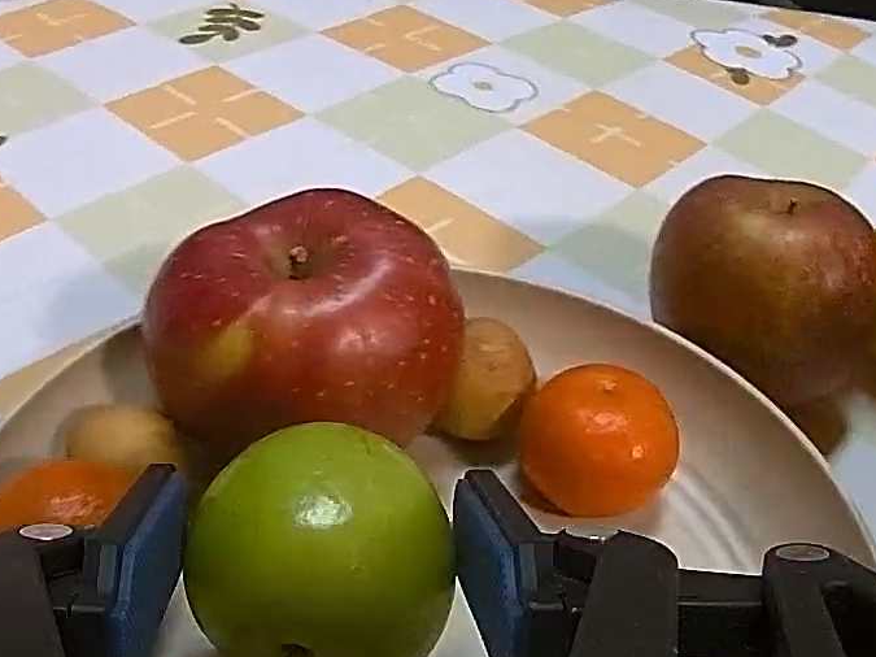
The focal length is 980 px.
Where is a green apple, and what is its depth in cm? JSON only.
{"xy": [322, 551], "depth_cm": 13.4}
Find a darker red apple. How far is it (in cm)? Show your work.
Location: (316, 304)
Edge pixels: (142, 328), (463, 311)
Apparent size = sqrt((463 - 142)^2 + (328 - 311)^2) = 321 px
Real size: about 6.6 cm
Depth = focal length * real size / apparent size = 980 * 6.6 / 321 = 20.1 cm
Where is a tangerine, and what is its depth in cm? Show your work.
Location: (596, 427)
Edge pixels: (600, 364), (600, 516)
Apparent size = 516 - 364 = 152 px
Real size: about 3.4 cm
Depth = focal length * real size / apparent size = 980 * 3.4 / 152 = 21.9 cm
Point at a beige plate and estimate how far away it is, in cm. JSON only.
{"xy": [748, 486], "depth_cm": 20.4}
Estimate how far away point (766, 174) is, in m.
0.34
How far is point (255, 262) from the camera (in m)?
0.19
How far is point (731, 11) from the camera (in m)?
0.48
